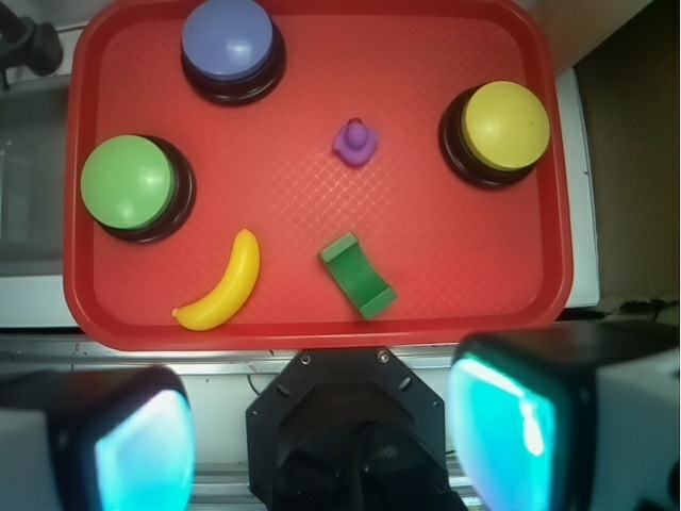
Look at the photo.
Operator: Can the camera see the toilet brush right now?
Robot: No
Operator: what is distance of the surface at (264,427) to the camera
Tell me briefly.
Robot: Roughly 0.261 m from the viewpoint.
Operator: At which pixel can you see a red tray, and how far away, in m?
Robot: (310,310), 0.283 m
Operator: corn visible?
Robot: No
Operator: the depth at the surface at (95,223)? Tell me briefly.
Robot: Maybe 0.279 m.
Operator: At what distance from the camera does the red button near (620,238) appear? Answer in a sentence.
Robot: I don't see any red button in this image.
